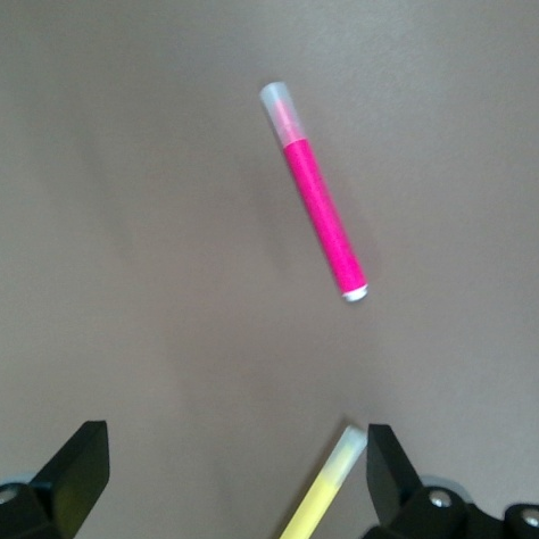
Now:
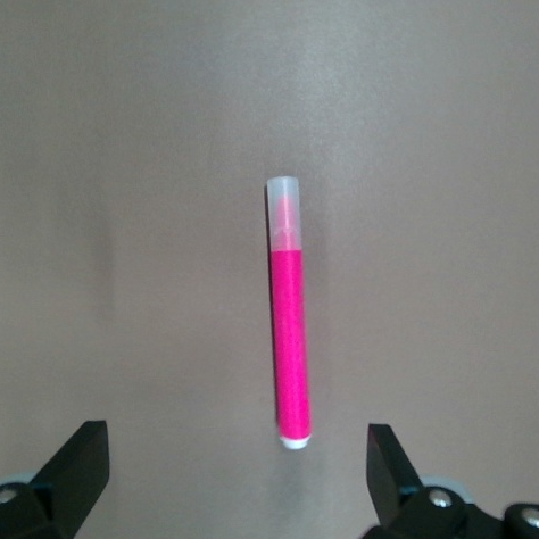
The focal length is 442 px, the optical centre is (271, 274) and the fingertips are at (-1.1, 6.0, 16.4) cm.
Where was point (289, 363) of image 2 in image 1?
[326, 231]
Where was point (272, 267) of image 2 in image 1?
[287, 160]
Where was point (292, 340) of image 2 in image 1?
[323, 213]
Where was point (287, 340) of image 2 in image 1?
[318, 214]
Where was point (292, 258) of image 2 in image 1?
[300, 146]
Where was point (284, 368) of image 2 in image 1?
[324, 236]
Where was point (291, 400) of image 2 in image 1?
[339, 262]
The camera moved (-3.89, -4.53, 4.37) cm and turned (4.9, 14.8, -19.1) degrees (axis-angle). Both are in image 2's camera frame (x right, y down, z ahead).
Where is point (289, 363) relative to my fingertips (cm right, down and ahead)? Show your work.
Match in image 1: (326, 231)
Lens distortion: small
Corrected for the turn = (326, 231) rotated by (-4.9, -14.8, 19.1) degrees = (218, 270)
Parallax in y = 270 - 363 = -93 px
Pixels from centre = 270 - 274 = -4 px
Depth = (focal length · move down - pixels from centre · move ahead) / parallax = (442 · (-4.53) - (-4) · 4.37) / (-93) = (-2002.26 - (-17.48)) / (-93) = -1984.78 / (-93) = 21.3 cm
Right of the camera = (x - centre x) · depth / focal length = (289 - 271) · 21.3 / 442 = 0.9 cm
Down from the camera = (y - centre y) · depth / focal length = (363 - 274) · 21.3 / 442 = 4.3 cm
Offset = (right, down, depth) - fingertips = (0.9, 4.3, 21.3) - (-1.1, 6.0, 16.4) = (2.0, -1.7, 4.9) cm
Would closing now pinch that exact spot? no
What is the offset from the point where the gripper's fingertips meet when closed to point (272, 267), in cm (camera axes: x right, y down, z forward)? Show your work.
Match in image 1: (287, 160)
Lens distortion: small
Corrected for the turn = (287, 160) rotated by (-4.9, -14.8, 19.1) degrees = (205, 190)
Parallax in y = 190 - 267 = -77 px
Pixels from centre = 190 - 274 = -84 px
Depth = (focal length · move down - pixels from centre · move ahead) / parallax = (442 · (-4.53) - (-84) · 4.37) / (-77) = (-2002.26 - (-367.08)) / (-77) = -1635.18 / (-77) = 21.2 cm
Right of the camera = (x - centre x) · depth / focal length = (272 - 271) · 21.2 / 442 = 0.0 cm
Down from the camera = (y - centre y) · depth / focal length = (267 - 274) · 21.2 / 442 = -0.3 cm
Offset = (right, down, depth) - fingertips = (0.0, -0.3, 21.2) - (-1.1, 6.0, 16.4) = (1.1, -6.3, 4.8) cm
Would closing now pinch that exact spot? no
